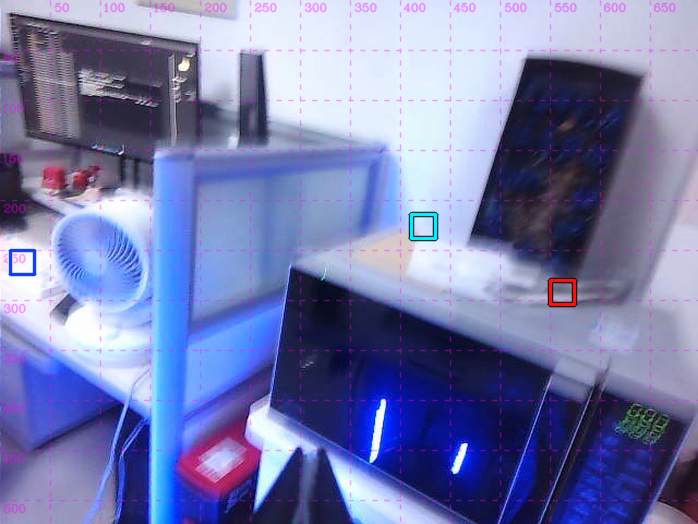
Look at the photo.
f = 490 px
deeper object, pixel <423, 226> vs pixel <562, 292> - Pixel <423, 226>
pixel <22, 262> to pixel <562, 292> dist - 121 centimeters
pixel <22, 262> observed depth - 120 centimeters
